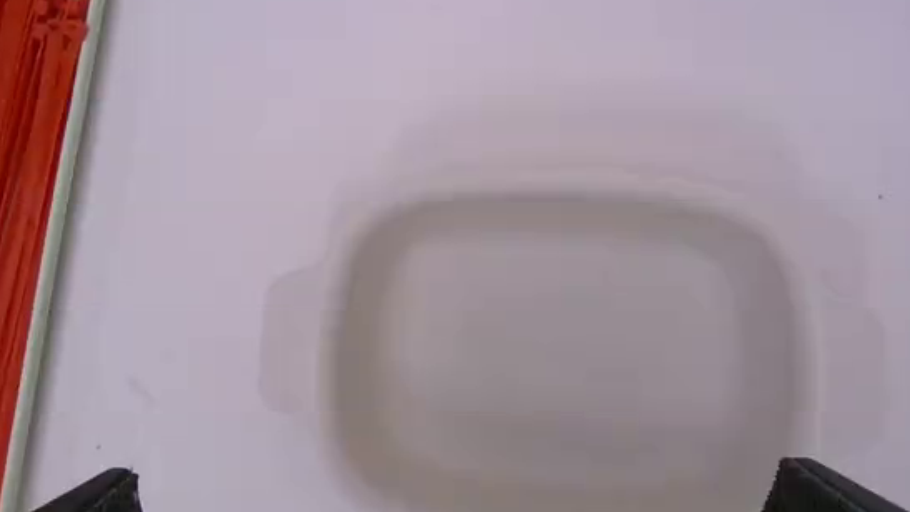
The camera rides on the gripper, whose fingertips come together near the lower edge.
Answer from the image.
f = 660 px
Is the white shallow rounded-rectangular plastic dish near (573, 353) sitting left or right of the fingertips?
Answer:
Right.
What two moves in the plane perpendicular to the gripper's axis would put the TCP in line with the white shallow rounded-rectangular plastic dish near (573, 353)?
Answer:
5.1 centimetres right and 9.1 centimetres down.
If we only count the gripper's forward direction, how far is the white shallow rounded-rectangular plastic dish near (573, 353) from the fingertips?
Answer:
Approximately 17.4 centimetres.
